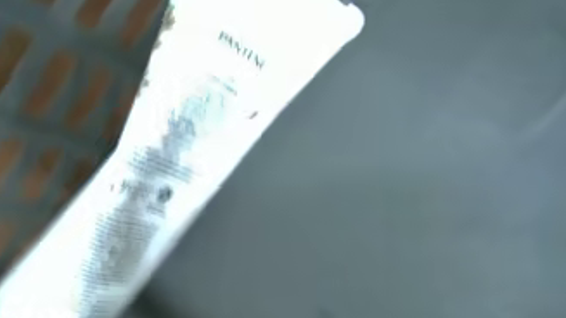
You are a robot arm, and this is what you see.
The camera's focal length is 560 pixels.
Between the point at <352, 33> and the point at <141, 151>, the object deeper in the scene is the point at <352, 33>.
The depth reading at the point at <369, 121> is 237 mm.
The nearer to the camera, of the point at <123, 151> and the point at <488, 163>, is the point at <123, 151>.
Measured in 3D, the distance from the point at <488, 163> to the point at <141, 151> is 133 mm.
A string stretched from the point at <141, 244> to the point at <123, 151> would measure 42 mm.
